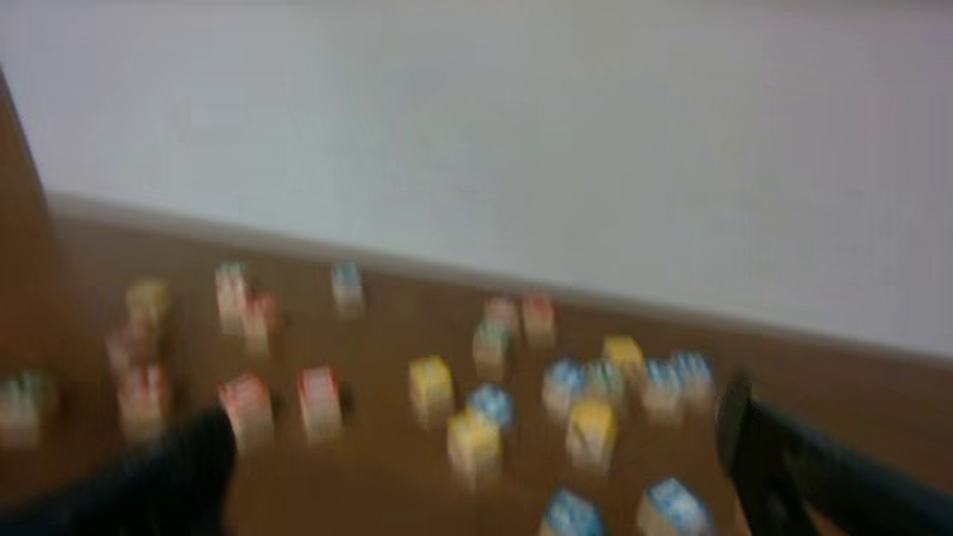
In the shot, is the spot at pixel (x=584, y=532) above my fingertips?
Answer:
no
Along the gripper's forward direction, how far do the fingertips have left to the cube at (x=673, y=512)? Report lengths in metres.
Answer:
0.151 m
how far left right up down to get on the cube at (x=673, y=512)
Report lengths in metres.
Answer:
right by 0.133 m / down by 0.210 m
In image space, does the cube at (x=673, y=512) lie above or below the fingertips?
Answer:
below
